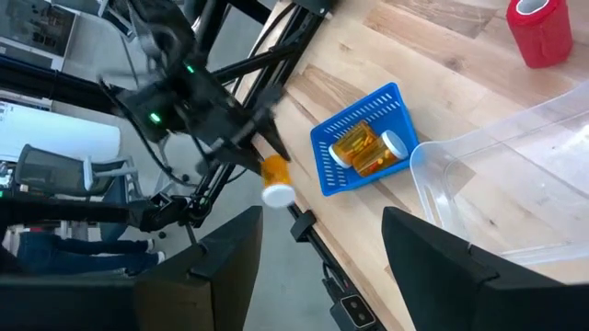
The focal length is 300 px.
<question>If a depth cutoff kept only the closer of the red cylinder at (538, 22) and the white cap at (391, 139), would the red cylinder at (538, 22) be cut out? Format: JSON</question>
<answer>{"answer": "no"}</answer>
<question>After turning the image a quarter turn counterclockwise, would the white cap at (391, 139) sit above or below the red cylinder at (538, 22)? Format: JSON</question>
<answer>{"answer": "below"}</answer>
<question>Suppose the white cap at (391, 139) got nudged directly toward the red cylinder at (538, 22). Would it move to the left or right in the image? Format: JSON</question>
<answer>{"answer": "right"}</answer>
